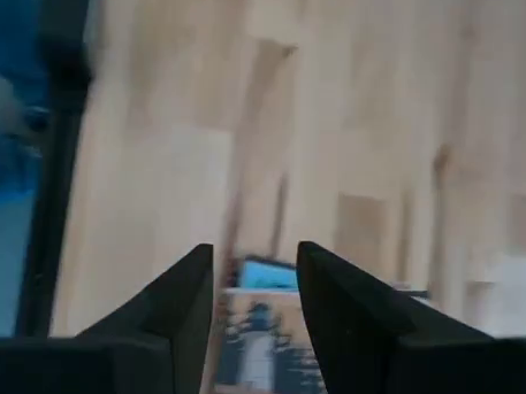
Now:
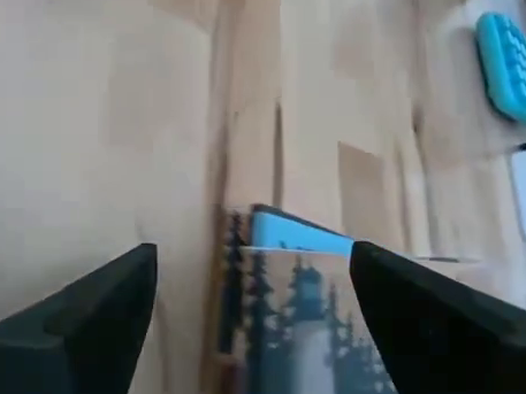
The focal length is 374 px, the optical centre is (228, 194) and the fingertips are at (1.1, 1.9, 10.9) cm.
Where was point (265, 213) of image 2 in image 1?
[252, 262]
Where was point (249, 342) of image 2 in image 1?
[220, 338]
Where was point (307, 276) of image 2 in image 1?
[261, 307]
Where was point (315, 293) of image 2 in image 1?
[265, 316]
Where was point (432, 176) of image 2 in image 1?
[448, 208]
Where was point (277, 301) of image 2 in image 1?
[238, 319]
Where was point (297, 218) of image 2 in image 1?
[278, 263]
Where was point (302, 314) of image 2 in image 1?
[252, 327]
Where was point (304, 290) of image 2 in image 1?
[257, 314]
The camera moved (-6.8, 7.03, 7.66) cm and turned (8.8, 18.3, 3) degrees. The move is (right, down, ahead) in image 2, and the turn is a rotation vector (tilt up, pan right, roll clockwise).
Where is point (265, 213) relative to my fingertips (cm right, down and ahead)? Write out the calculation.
In image 1: (252, 262)
Lens distortion: small
With the camera's turn undone = (252, 262) rotated by (-8.8, -18.3, -3) degrees = (134, 329)
Disparity in x = 134 - 265 = -131 px
Pixels from centre = 134 - 228 = -94 px
Depth = (focal length * move right - pixels from centre * move ahead) / disparity = (374 * (-6.8) - (-94) * 7.66) / (-131) = (-2543.2 - (-720.04)) / (-131) = -1823.16 / (-131) = 13.9 cm
Right of the camera = (x - centre x) * depth / focal length = (265 - 228) * 13.9 / 374 = 1.4 cm
Down from the camera = (y - centre y) * depth / focal length = (213 - 194) * 13.9 / 374 = 0.7 cm
Offset = (right, down, depth) - fingertips = (1.4, 0.7, 13.9) - (1.1, 1.9, 10.9) = (0.3, -1.2, 3.0) cm
Between the fingers? no
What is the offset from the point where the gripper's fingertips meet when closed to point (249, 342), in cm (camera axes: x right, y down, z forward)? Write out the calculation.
In image 1: (220, 338)
Lens distortion: small
With the camera's turn undone = (220, 338) rotated by (-8.8, -18.3, -3) degrees = (100, 424)
Disparity in x = 100 - 249 = -149 px
Pixels from centre = 100 - 228 = -128 px
Depth = (focal length * move right - pixels from centre * move ahead) / disparity = (374 * (-6.8) - (-128) * 7.66) / (-149) = (-2543.2 - (-980.48)) / (-149) = -1562.72 / (-149) = 10.5 cm
Right of the camera = (x - centre x) * depth / focal length = (249 - 228) * 10.5 / 374 = 0.6 cm
Down from the camera = (y - centre y) * depth / focal length = (342 - 194) * 10.5 / 374 = 4.2 cm
Offset = (right, down, depth) - fingertips = (0.6, 4.2, 10.5) - (1.1, 1.9, 10.9) = (-0.5, 2.3, -0.4) cm
Between the fingers? no
